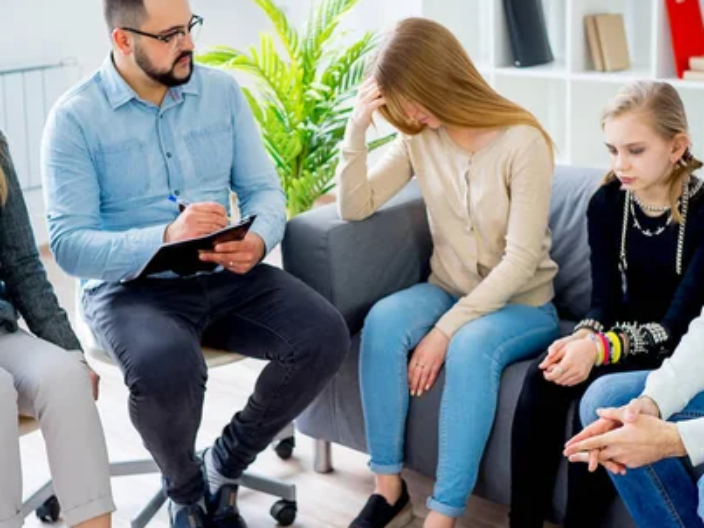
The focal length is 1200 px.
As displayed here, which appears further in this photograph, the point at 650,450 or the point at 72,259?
the point at 72,259

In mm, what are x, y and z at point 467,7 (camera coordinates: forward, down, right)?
(4534, -964, 435)

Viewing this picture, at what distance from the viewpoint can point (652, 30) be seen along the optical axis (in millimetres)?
3925

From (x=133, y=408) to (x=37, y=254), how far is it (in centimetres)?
39

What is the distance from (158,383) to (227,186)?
0.58 meters

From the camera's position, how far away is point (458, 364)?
7.62 feet

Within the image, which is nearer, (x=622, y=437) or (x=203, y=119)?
(x=622, y=437)

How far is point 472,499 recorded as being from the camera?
2.69 metres

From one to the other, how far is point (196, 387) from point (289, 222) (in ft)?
1.65

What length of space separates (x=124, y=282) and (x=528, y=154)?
2.83 ft

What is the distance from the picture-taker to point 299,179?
12.9 feet

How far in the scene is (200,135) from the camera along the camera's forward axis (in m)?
2.57

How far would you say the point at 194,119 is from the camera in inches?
101

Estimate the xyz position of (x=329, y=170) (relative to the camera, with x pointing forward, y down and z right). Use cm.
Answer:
(404, -31, -8)

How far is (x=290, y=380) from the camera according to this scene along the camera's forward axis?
95.1 inches

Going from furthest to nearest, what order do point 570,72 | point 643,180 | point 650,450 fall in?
point 570,72
point 643,180
point 650,450

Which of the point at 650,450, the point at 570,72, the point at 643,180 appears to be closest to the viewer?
the point at 650,450

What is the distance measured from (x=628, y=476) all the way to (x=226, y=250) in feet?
2.98

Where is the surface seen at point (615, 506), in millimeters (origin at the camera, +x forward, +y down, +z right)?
(2193, 445, 485)

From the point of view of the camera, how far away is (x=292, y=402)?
244cm

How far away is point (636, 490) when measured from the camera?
1.99 meters

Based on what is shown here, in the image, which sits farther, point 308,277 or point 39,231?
point 39,231

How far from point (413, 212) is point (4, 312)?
0.94 metres
